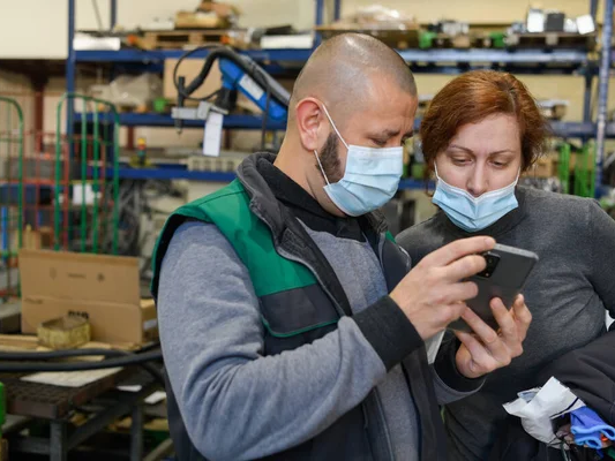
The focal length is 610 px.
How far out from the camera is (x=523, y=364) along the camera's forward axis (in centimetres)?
145

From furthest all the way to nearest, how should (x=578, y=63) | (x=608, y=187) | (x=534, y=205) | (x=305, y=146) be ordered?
(x=578, y=63)
(x=608, y=187)
(x=534, y=205)
(x=305, y=146)

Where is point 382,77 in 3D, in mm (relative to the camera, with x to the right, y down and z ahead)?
(136, -276, 1108)

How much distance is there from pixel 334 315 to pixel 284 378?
19 centimetres

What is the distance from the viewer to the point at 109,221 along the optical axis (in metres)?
5.32

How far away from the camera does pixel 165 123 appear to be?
5.28 metres

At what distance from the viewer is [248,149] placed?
5.96 metres

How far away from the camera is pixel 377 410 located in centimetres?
103

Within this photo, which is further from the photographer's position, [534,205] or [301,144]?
[534,205]

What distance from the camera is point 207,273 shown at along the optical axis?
0.92 metres

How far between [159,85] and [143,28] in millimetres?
490

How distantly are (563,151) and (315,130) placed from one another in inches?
143

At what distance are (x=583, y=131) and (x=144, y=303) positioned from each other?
3.41 m

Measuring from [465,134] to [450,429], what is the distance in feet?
2.44

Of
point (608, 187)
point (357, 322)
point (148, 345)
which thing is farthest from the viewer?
point (608, 187)

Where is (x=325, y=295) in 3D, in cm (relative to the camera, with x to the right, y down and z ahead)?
(3, 11, 100)

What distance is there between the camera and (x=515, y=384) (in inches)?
57.3

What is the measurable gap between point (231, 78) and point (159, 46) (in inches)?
119

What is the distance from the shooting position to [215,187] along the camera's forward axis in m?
4.87

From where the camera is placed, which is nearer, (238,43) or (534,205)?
(534,205)

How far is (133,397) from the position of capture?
7.81 feet

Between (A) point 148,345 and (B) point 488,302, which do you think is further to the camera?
(A) point 148,345

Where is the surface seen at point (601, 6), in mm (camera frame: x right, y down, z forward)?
(3083, -2352, 6371)
